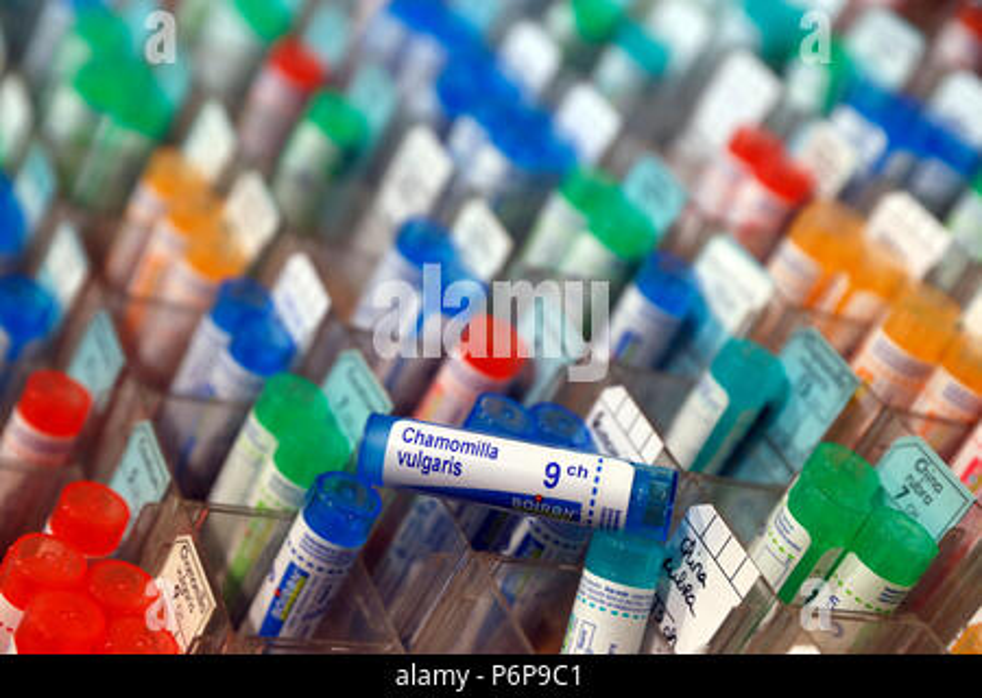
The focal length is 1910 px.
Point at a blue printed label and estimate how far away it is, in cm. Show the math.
Position in the image: (509, 474)
Edge pixels: (378, 454), (673, 474)
Apparent size = √((673 − 378)² + (474 − 454)²) = 296 px
True size ≈ 6.1 cm
Distance = focal length × true size ÷ apparent size = 1910 × 6.1 ÷ 296 = 39.4 cm
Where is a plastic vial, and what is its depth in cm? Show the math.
Position in the image: (315, 557)
Edge pixels: (269, 635), (358, 480)
Apparent size = √((358 − 269)² + (635 − 480)²) = 179 px
True size ≈ 3.8 cm
Distance = focal length × true size ÷ apparent size = 1910 × 3.8 ÷ 179 = 40.5 cm
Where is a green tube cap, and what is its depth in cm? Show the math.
Position in the image: (834, 494)
Edge pixels: (828, 544), (841, 446)
Apparent size = √((841 − 828)² + (544 − 446)²) = 99 px
True size ≈ 2.1 cm
Distance = focal length × true size ÷ apparent size = 1910 × 2.1 ÷ 99 = 40.5 cm
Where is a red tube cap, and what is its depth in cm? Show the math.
Position in the image: (60, 624)
Edge pixels: (14, 633), (103, 620)
Apparent size = √((103 − 14)² + (633 − 620)²) = 90 px
True size ≈ 1.8 cm
Distance = focal length × true size ÷ apparent size = 1910 × 1.8 ÷ 90 = 38.2 cm
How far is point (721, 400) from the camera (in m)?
0.434
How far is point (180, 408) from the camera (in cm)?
45.9
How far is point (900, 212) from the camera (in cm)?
49.6
